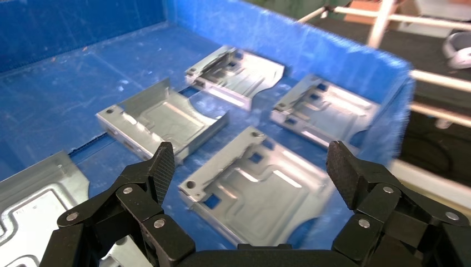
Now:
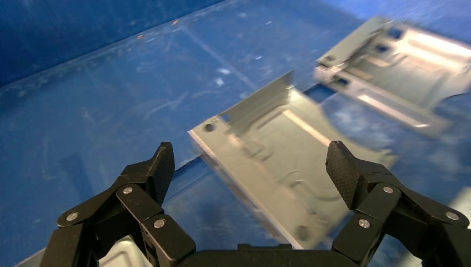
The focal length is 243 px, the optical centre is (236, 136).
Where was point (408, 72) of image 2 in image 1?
[244, 78]
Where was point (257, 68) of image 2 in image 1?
[149, 79]
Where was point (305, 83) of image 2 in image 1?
[180, 87]
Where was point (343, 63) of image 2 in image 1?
[200, 72]
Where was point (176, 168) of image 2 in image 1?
[88, 141]
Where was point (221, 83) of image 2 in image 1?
[122, 89]
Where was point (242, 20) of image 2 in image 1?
[140, 48]
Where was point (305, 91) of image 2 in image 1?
[180, 91]
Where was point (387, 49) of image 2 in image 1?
[234, 65]
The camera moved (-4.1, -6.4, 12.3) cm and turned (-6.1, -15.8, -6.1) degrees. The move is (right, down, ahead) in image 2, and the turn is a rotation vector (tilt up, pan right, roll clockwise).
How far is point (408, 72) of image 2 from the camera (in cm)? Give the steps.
In image 1: (244, 78)
Lens distortion: small
Corrected for the turn = (244, 78) rotated by (6.1, 15.8, 6.1) degrees = (323, 51)
Shift in x = 323 - 408 = -85 px
Pixels from centre = 323 - 236 = 87 px
Depth = (focal length * move right - pixels from centre * move ahead) / shift = (243 * (-4.1) - 87 * 12.3) / (-85) = (-996.3 - 1070.1) / (-85) = -2066.4 / (-85) = 24.3 cm
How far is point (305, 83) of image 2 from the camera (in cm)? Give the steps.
In image 1: (180, 87)
Lens distortion: small
Corrected for the turn = (180, 87) rotated by (6.1, 15.8, 6.1) degrees = (254, 58)
Shift in x = 254 - 305 = -51 px
Pixels from centre = 254 - 236 = 18 px
Depth = (focal length * move right - pixels from centre * move ahead) / shift = (243 * (-4.1) - 18 * 12.3) / (-51) = (-996.3 - 221.4) / (-51) = -1217.7 / (-51) = 23.9 cm
